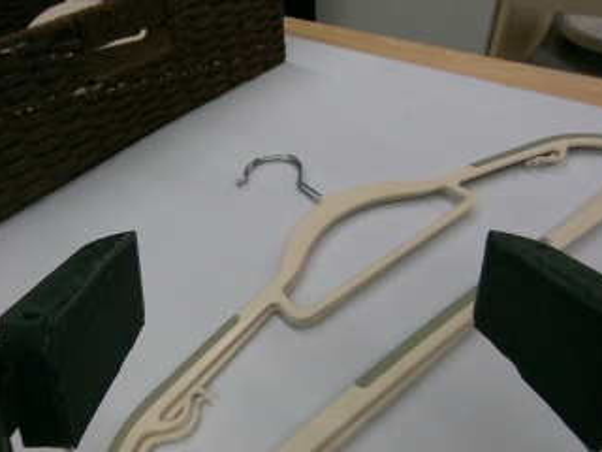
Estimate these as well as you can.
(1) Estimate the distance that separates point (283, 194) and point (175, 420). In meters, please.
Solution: 0.177 meters
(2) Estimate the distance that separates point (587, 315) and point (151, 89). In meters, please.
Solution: 0.380 meters
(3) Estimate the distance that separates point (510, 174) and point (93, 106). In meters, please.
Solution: 0.339 meters
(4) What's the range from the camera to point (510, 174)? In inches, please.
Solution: 12.3 inches
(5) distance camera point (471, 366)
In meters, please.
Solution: 0.213 meters
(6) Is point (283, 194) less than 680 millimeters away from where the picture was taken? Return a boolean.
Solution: True
